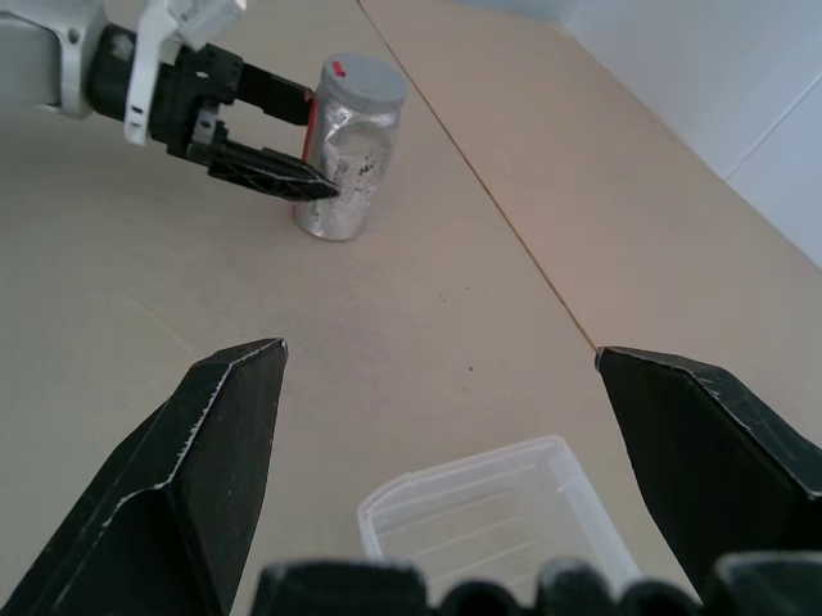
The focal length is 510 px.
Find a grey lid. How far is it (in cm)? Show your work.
Position in the image: (369, 86)
Endpoints: (324, 67), (404, 99)
Apparent span = √((404 − 324)² + (99 − 67)²) = 86 px
Actual span ≈ 4.7 cm
Distance from the camera = focal length × actual span / apparent span = 510 × 4.7 / 86 = 27.9 cm
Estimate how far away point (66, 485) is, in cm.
20.8
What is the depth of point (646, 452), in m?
0.085
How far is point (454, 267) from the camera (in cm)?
38.0
